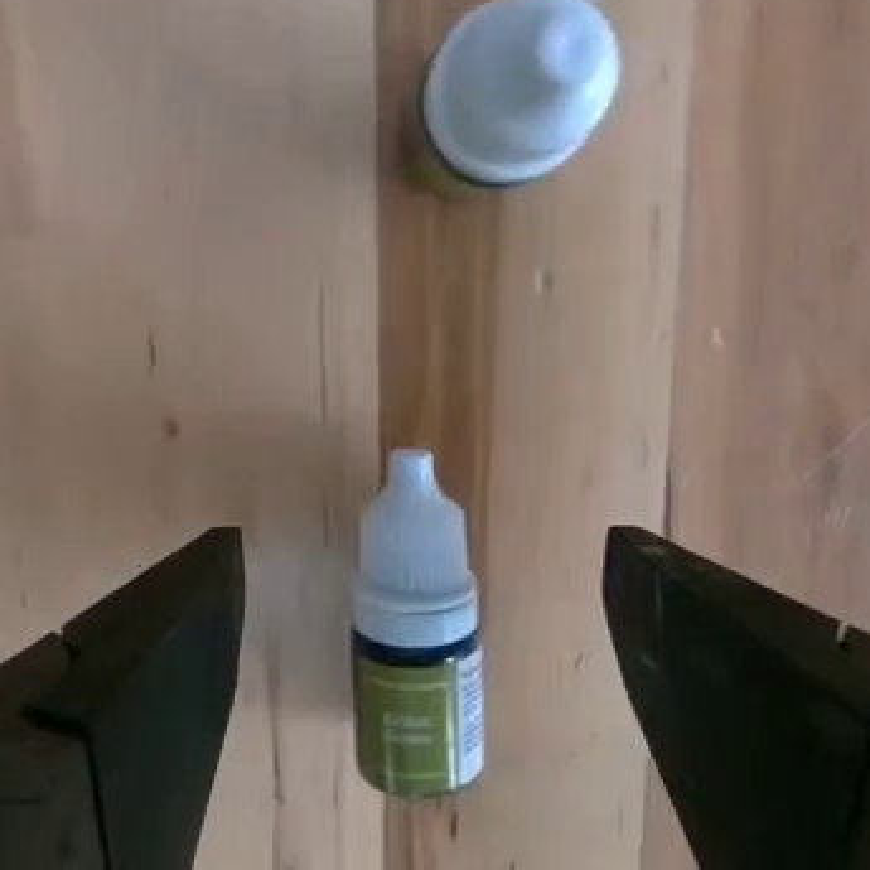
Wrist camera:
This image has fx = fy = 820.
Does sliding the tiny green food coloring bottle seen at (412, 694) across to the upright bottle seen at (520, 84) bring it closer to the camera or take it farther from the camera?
closer

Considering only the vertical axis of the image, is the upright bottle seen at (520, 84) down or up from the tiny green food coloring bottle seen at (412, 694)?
up

